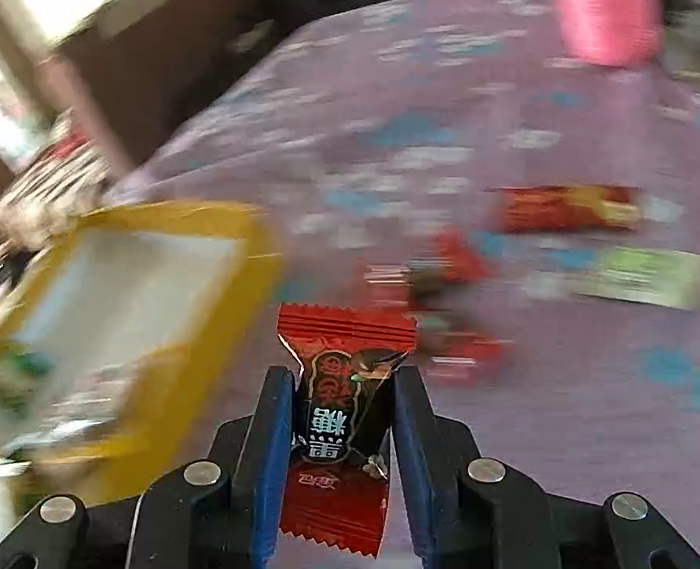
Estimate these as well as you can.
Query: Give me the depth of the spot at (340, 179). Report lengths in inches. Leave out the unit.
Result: 14.4
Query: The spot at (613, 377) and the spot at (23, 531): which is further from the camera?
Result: spot at (613, 377)
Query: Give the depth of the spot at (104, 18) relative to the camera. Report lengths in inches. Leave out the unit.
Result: 44.0
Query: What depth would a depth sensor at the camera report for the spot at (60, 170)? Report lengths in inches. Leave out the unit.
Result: 79.6
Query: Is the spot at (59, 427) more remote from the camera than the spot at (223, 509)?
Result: yes
